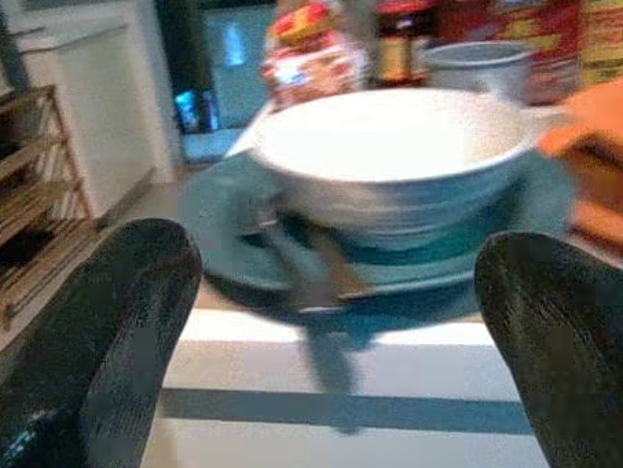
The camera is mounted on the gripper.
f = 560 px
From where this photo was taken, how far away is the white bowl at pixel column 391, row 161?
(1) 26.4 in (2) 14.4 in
2
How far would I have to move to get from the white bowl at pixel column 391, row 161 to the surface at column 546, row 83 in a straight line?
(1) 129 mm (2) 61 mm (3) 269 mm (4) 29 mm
3
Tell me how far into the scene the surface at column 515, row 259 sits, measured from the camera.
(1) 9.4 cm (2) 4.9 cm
1
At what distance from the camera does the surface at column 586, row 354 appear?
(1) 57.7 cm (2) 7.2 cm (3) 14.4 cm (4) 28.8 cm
2
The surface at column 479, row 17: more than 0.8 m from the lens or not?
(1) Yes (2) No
2
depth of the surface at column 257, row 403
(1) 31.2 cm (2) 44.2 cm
1
